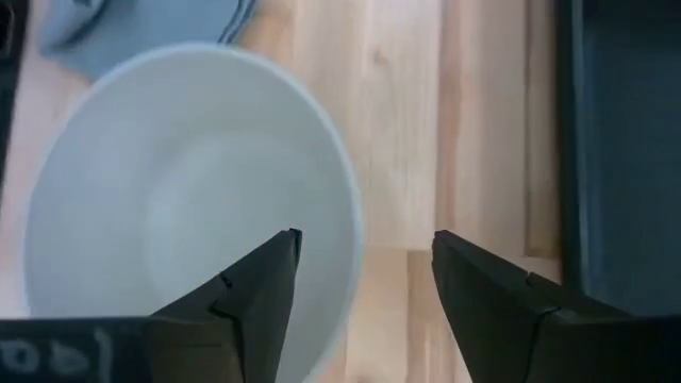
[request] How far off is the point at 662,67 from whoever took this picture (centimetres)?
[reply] 16.0 centimetres
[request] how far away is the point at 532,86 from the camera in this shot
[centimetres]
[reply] 17.5 centimetres
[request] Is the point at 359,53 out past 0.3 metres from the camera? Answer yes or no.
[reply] no
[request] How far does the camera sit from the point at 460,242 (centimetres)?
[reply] 9.5 centimetres
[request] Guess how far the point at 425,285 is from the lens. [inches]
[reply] 7.0 inches
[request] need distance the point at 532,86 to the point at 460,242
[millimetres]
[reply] 123 millimetres
